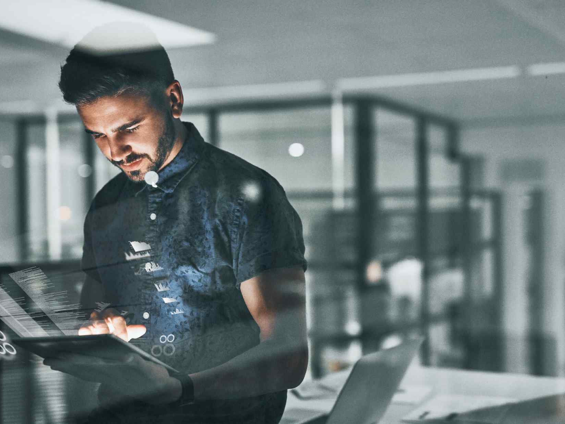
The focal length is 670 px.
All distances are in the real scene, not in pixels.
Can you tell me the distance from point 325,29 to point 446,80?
290 mm

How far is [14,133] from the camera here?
5.27 ft

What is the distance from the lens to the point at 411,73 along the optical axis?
1479mm

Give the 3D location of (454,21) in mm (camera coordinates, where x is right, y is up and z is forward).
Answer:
(364, 403, 1435)

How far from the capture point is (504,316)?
1418 millimetres

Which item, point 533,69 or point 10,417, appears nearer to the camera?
point 533,69

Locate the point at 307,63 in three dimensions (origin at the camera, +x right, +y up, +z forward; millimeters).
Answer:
(55, 335, 1515)

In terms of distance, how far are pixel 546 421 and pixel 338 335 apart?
47 cm

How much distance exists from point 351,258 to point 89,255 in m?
0.60

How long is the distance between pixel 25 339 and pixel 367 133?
919 mm

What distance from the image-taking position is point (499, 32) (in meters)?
1.41

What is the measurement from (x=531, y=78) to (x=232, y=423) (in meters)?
0.97

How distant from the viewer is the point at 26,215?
1.58 m

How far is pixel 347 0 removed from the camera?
1497 millimetres

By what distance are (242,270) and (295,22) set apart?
57 cm

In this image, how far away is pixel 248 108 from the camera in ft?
4.99

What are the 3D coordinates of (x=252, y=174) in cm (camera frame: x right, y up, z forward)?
(-7, 8, 148)

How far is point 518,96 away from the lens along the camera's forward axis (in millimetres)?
1407

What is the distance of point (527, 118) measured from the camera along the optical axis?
141 cm

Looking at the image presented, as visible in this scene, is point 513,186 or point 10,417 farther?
point 10,417
